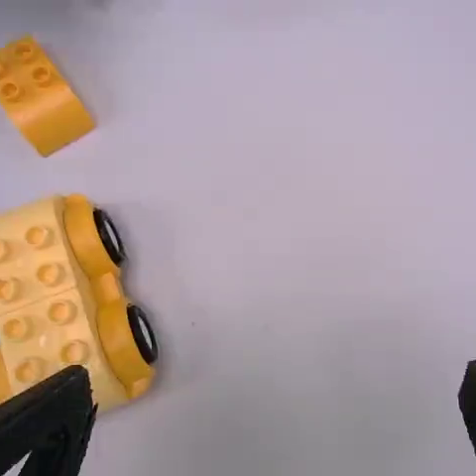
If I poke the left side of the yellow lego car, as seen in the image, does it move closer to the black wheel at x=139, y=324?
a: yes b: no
a
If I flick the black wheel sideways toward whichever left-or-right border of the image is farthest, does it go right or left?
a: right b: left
a
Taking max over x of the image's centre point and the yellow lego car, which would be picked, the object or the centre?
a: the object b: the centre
b
